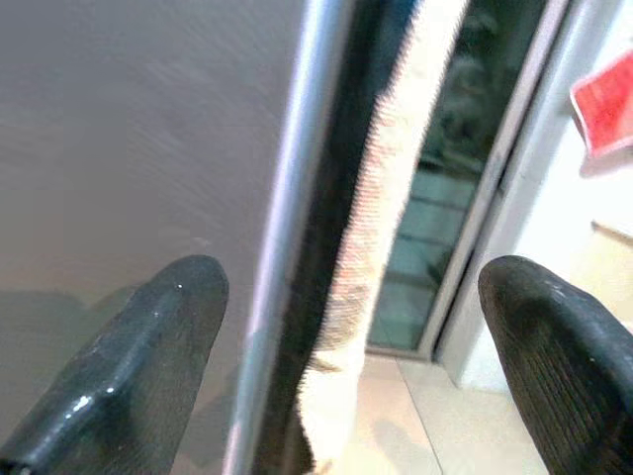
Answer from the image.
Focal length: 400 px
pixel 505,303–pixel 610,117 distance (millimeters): 1198
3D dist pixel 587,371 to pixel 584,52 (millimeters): 1271
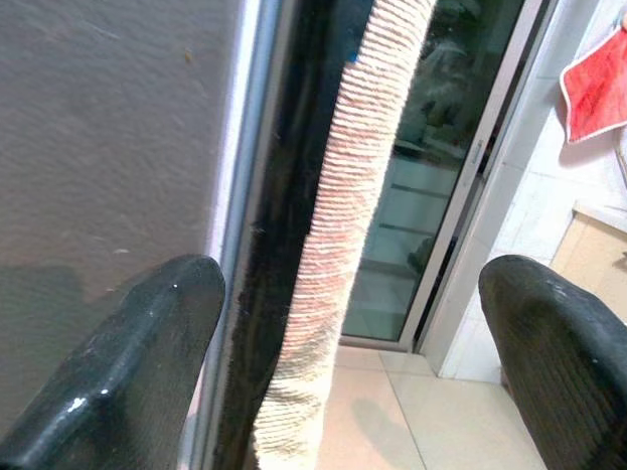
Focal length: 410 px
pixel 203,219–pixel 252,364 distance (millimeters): 45
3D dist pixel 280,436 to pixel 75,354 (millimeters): 81
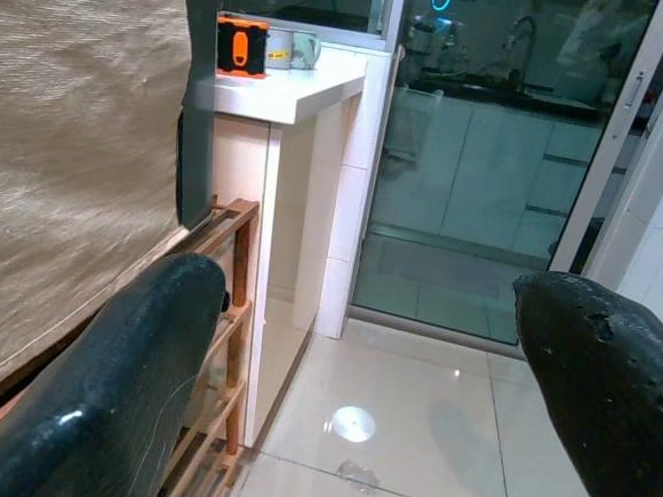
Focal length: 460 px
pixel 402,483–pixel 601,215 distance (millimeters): 776
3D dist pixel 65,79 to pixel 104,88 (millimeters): 34
